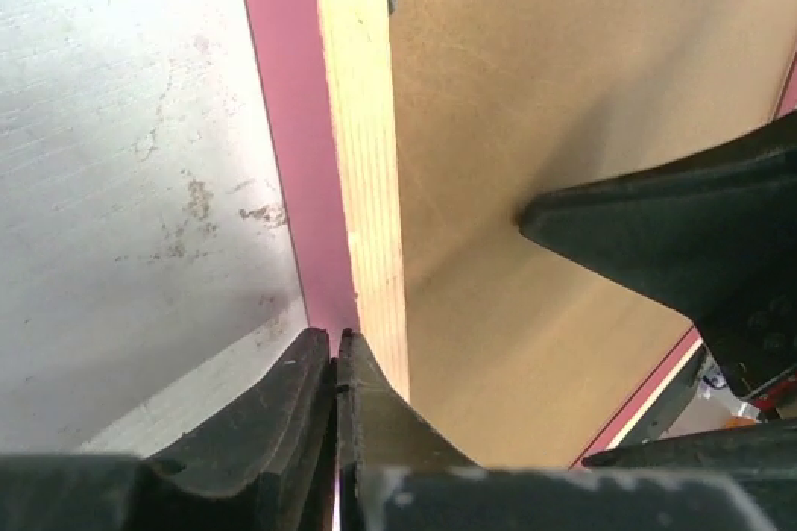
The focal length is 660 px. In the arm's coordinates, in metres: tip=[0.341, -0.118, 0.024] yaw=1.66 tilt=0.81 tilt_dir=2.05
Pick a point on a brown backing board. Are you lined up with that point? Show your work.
Brown backing board: at (600, 17)
Where the gripper would land if lowered vertically: (287, 309)
Gap right in the image ≈ 0.115 m
Gap up in the image ≈ 0.050 m
Image right, in the arm's axes = (cos(yaw), sin(yaw)) = (cos(1.66), sin(1.66)) = (-0.089, 0.996)
Image up, in the arm's axes = (-sin(yaw), cos(yaw)) = (-0.996, -0.089)
Move = gap right × image right + gap up × image up = 0.115 × (-0.089, 0.996) + 0.050 × (-0.996, -0.089) = (-0.060, 0.110) m
Goal = tip + move = (0.341, -0.118) + (-0.060, 0.110) = (0.281, -0.008) m
Length of the move = √((-0.060)² + 0.110²) = 0.125 m
Lined up (within 0.02 m)? 0.125 ≥ 0.02, so no
